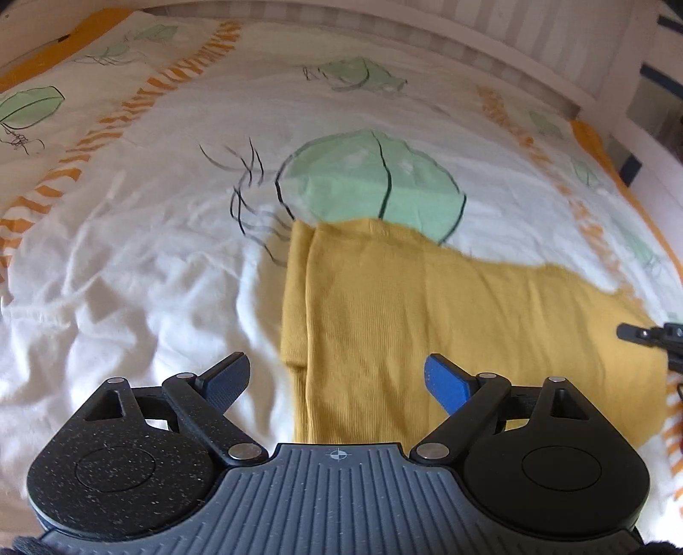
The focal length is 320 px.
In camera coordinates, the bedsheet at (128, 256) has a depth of 21.9cm.
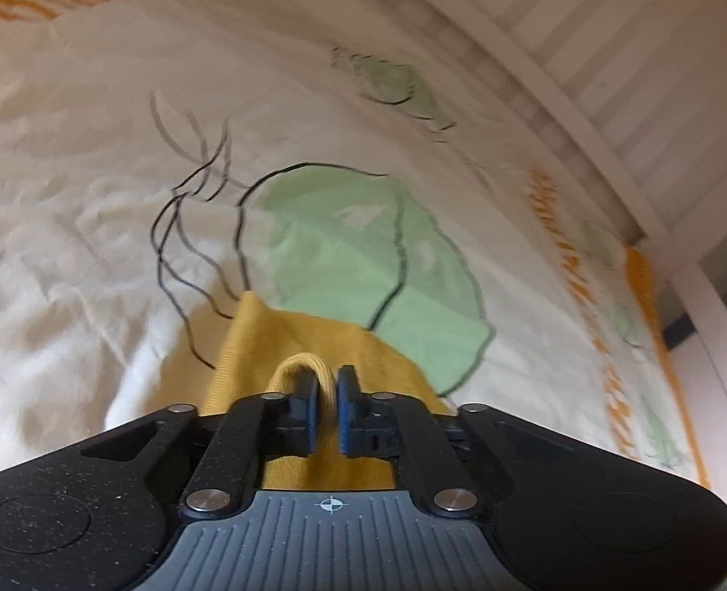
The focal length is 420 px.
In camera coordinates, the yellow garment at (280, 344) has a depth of 21.0cm.
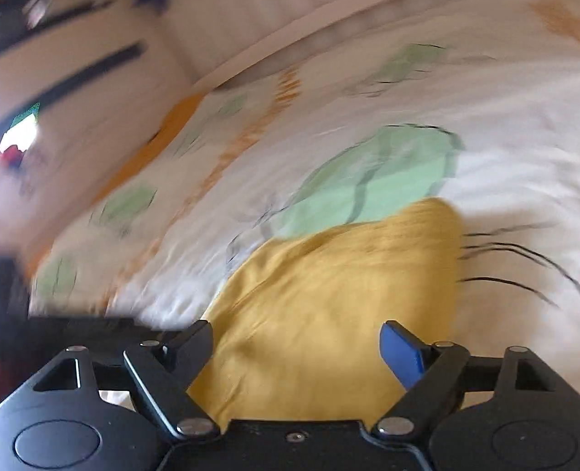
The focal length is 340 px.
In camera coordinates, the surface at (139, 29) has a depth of 109.5cm.
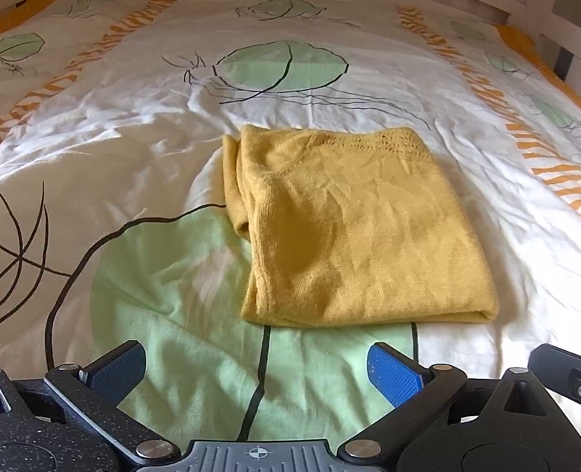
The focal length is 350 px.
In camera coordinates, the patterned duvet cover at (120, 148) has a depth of 28.3cm.
